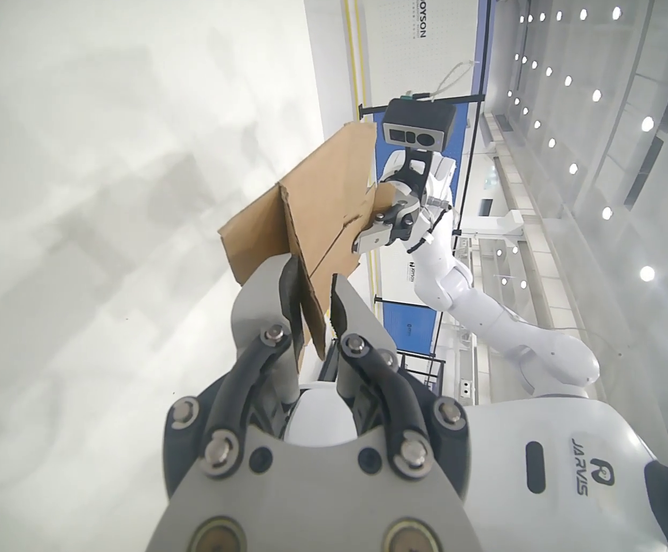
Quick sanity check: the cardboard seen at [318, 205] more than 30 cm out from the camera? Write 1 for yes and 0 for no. 0
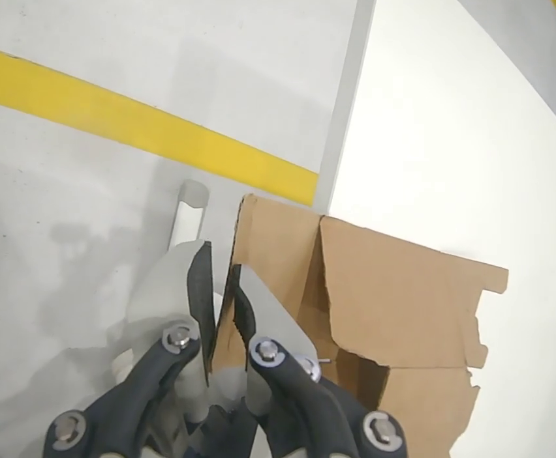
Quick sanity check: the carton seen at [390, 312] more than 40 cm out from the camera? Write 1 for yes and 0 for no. 0
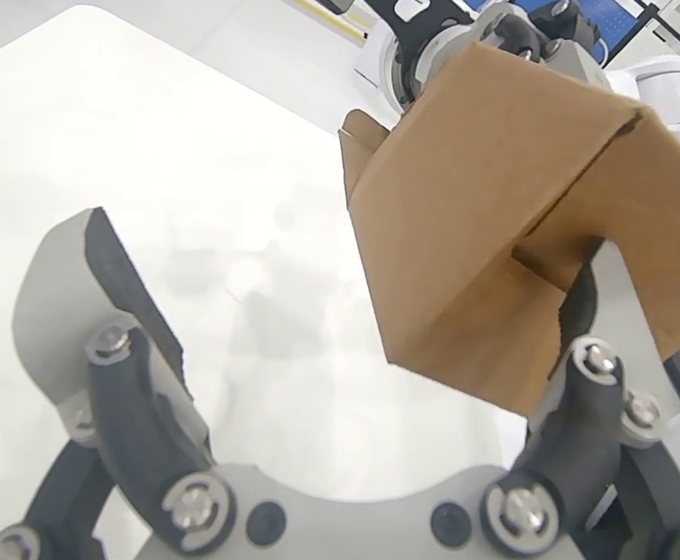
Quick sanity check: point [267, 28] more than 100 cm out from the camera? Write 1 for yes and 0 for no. 1
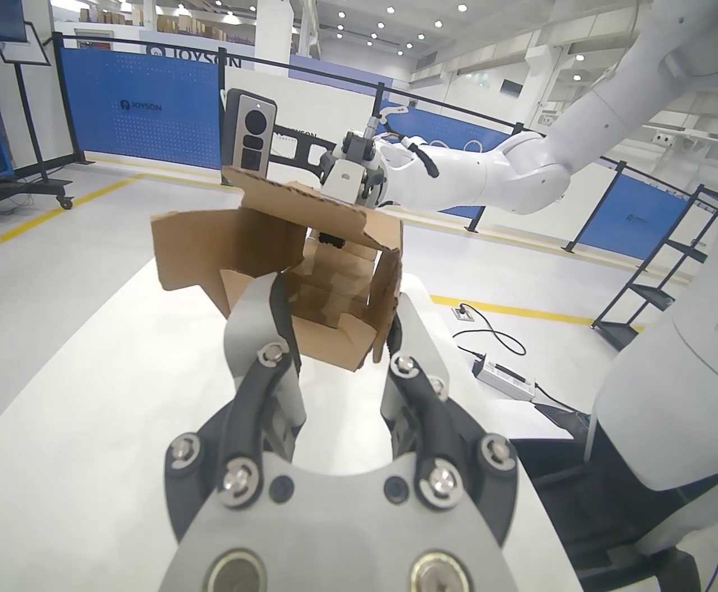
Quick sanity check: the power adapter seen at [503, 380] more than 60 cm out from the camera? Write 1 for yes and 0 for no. 1
